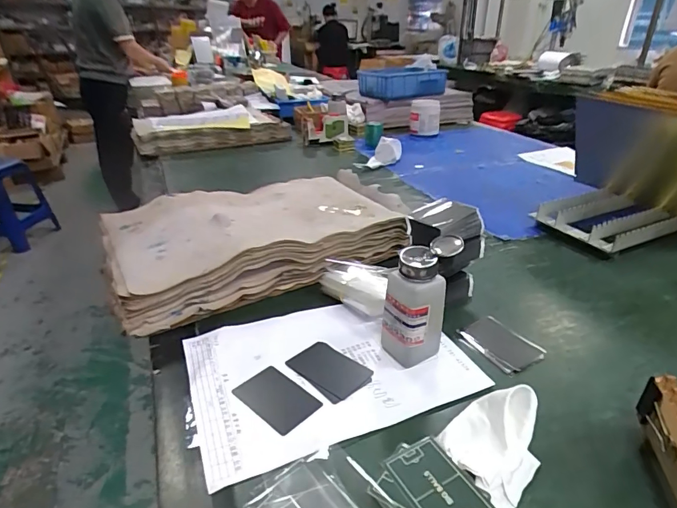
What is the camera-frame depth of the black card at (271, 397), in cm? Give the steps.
Edge pixels: (251, 377), (303, 421)
True span across the view ~ 7.1 cm
Span in pixels = sqrt((303 - 251)**2 + (421 - 377)**2) = 68 px
Focal length ~ 430 px
Distance = focal length * true span / span in pixels = 430 * 7.1 / 68 = 44.9 cm
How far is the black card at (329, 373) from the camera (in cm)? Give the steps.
Edge pixels: (285, 362), (373, 374)
True span across the view ~ 10.0 cm
Span in pixels = sqrt((373 - 285)**2 + (374 - 362)**2) = 89 px
Distance = focal length * true span / span in pixels = 430 * 10.0 / 89 = 48.3 cm
